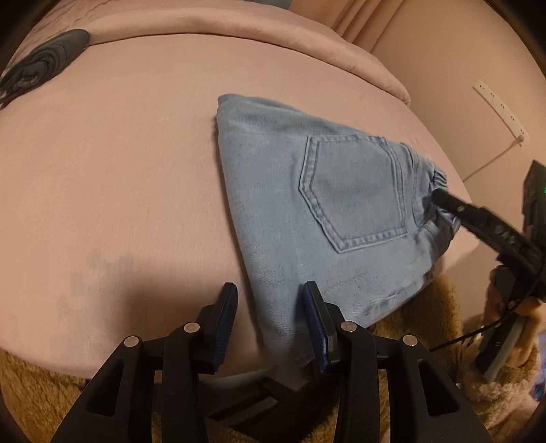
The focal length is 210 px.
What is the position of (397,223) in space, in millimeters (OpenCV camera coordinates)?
(113, -10, 167)

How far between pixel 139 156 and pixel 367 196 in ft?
0.634

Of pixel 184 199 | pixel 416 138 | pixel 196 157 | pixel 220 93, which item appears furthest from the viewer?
pixel 416 138

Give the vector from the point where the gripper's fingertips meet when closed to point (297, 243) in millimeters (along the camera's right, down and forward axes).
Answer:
(16, -29, 1)

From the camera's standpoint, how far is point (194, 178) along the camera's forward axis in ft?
0.493

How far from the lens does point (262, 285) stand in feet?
0.380

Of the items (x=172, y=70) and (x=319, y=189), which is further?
(x=172, y=70)

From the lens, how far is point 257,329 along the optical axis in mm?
121

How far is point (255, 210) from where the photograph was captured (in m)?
0.129

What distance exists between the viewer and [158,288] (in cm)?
11.0

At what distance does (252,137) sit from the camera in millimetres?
142

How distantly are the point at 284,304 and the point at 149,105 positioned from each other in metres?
0.241

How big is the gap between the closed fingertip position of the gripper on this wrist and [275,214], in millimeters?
47

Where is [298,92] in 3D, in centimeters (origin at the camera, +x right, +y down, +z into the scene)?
(4.3, -23.2, 28.8)

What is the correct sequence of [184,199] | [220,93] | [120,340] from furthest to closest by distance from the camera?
1. [220,93]
2. [184,199]
3. [120,340]

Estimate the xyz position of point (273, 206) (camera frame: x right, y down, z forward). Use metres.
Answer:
(0.001, -0.018, 0.134)

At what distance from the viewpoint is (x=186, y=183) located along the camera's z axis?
14.6 cm

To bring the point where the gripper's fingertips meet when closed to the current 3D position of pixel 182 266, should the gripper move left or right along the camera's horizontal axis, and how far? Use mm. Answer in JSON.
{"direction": "left", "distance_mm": 55}

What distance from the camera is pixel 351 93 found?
0.395 metres

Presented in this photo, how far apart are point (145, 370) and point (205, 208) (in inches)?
4.36

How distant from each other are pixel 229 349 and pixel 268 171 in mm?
117

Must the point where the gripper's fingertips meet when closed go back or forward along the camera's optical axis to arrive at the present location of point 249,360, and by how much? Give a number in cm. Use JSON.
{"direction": "back", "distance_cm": 2.0}

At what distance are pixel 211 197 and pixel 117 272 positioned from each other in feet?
0.276

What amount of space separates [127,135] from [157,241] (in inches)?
4.63

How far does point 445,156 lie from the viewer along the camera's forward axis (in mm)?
533

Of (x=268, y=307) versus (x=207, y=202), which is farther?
(x=207, y=202)

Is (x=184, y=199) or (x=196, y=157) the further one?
(x=196, y=157)
